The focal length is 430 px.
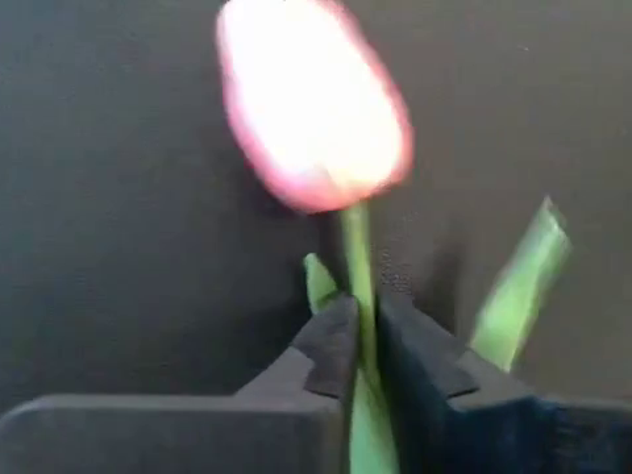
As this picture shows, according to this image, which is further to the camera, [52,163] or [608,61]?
[608,61]

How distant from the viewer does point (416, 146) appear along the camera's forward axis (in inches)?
4.33

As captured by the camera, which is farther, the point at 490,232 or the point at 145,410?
the point at 490,232

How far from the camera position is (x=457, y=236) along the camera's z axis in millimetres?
111

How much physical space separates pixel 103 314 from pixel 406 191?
0.08 meters

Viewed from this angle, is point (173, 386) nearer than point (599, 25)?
Yes

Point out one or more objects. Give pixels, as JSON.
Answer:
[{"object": "pink tulip", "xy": [316, 112]}]

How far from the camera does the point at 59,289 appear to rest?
95 mm

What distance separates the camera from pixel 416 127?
11.0 centimetres

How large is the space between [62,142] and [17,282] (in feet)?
0.10

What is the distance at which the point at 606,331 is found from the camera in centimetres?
11.8

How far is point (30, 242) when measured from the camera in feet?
0.31

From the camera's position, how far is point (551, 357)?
0.12 meters

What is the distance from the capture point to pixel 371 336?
0.10 metres

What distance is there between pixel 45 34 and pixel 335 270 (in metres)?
0.08

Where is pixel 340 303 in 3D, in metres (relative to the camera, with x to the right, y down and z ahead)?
(0.006, 0.015, 0.095)

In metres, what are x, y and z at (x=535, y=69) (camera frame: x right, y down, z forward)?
(0.061, -0.047, 0.117)
